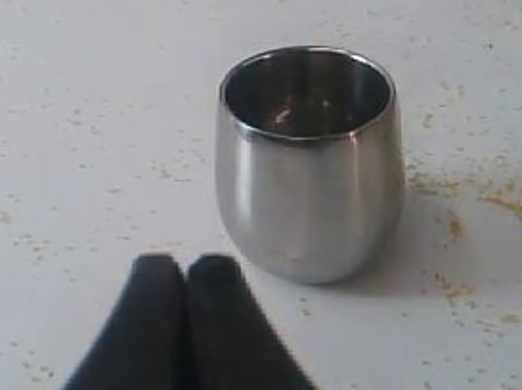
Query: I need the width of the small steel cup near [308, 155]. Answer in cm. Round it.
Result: Approximately 7 centimetres.
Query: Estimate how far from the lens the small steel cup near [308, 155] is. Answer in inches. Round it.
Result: Looks like 13 inches.
